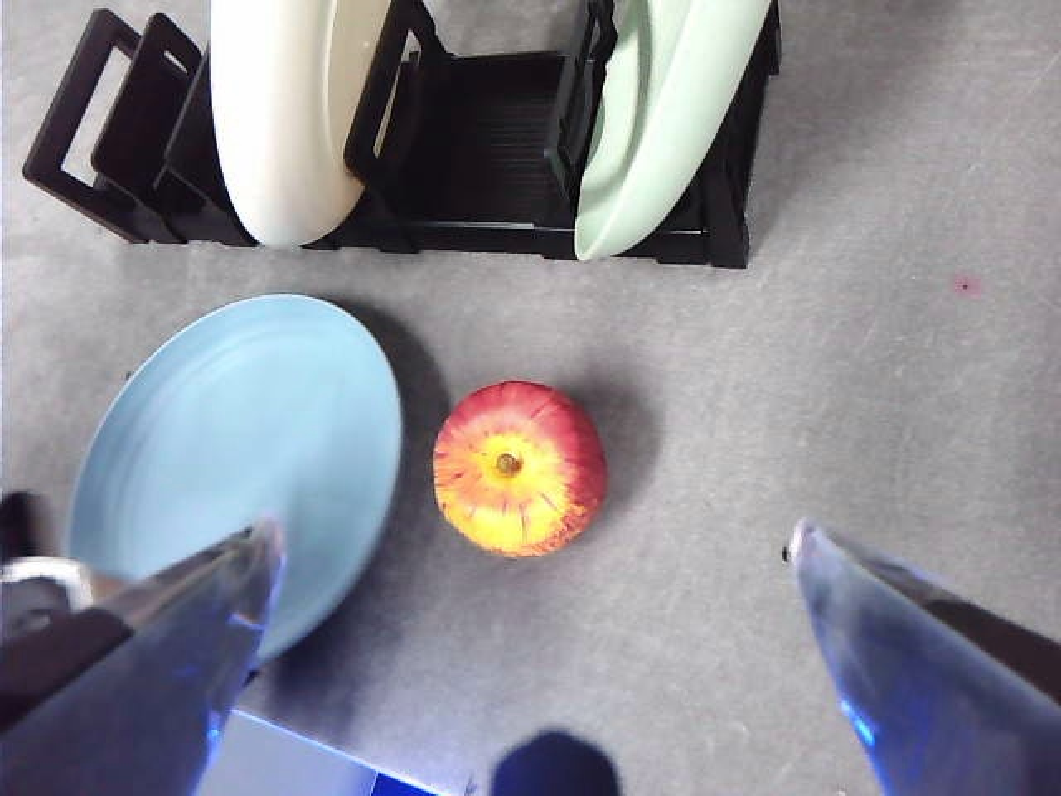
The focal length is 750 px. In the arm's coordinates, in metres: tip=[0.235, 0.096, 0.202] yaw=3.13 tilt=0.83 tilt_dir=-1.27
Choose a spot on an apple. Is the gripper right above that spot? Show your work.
Apple: at (521, 471)
Where the gripper would land: (689, 642)
Offset right in the image: about -0.052 m
Offset up in the image: about 0.057 m
Image right, in the arm's axes = (cos(yaw), sin(yaw)) = (cos(3.13), sin(3.13)) = (-1.000, 0.012)
Image up, in the arm's axes = (-sin(yaw), cos(yaw)) = (-0.012, -1.000)
Move = offset right * image right + offset up * image up = -0.052 * (-1.000, 0.012) + 0.057 * (-0.012, -1.000) = (0.051, -0.058) m
New position = tip + move = (0.235, 0.096) + (0.051, -0.058) = (0.286, 0.038) m
Distance to move = sqrt(0.051^2 + (-0.058)^2) = 0.077 m
Lined up (within 0.02 m)? 0.077 >= 0.02, so no
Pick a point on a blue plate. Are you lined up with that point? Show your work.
Blue plate: at (262, 413)
Where the gripper would land: (689, 642)
Offset right in the image: about -0.225 m
Offset up in the image: about 0.123 m
Image right, in the arm's axes = (cos(yaw), sin(yaw)) = (cos(3.13), sin(3.13)) = (-1.000, 0.012)
Image up, in the arm's axes = (-sin(yaw), cos(yaw)) = (-0.012, -1.000)
Move = offset right * image right + offset up * image up = -0.225 * (-1.000, 0.012) + 0.123 * (-0.012, -1.000) = (0.224, -0.126) m
New position = tip + move = (0.235, 0.096) + (0.224, -0.126) = (0.459, -0.030) m
Distance to move = sqrt(0.224^2 + (-0.126)^2) = 0.257 m
Lined up (within 0.02 m)? 0.257 >= 0.02, so no
